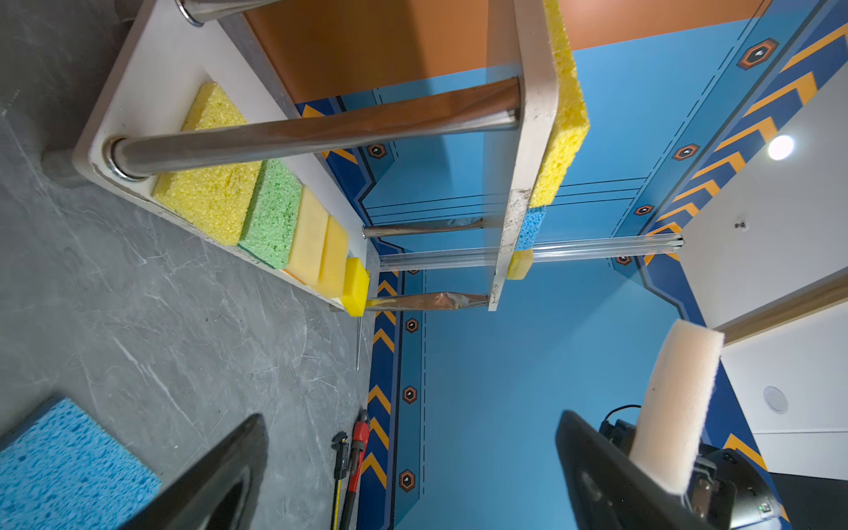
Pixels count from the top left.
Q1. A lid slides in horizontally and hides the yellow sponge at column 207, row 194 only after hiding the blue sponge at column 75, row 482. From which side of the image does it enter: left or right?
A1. left

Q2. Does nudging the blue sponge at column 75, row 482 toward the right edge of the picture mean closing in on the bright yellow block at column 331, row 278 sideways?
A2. yes

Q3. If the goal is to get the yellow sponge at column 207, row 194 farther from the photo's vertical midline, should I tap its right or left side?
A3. right

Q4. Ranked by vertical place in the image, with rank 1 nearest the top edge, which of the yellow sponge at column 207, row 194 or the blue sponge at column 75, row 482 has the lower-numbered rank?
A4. the yellow sponge

